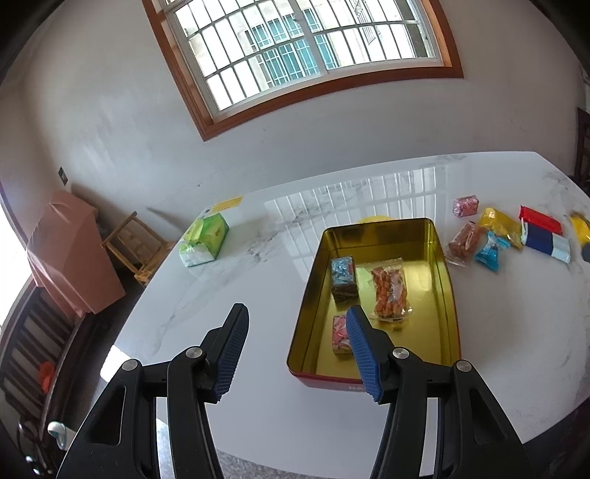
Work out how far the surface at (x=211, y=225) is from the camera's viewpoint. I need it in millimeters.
Around 549 mm.

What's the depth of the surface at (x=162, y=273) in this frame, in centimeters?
Around 56 cm.

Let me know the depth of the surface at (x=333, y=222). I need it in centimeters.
Around 47 cm.

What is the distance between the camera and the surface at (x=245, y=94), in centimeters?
Around 115 cm.

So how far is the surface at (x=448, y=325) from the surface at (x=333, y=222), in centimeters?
Around 32 cm.

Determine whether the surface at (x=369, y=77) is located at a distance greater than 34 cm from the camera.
Yes.

